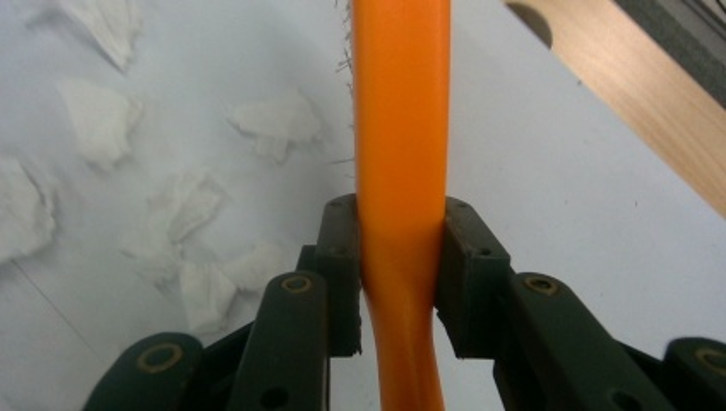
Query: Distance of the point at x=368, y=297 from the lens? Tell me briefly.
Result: 4 inches, roughly.
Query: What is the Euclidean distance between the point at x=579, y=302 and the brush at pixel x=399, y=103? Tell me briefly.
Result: About 2 inches apart.
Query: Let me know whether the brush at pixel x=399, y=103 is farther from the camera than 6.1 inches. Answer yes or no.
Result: No
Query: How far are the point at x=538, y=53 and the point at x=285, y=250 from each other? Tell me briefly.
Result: Somewhere around 8 inches.
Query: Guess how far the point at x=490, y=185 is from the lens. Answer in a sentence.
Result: I'd say 8 inches.
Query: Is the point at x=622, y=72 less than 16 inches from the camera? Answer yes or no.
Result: Yes
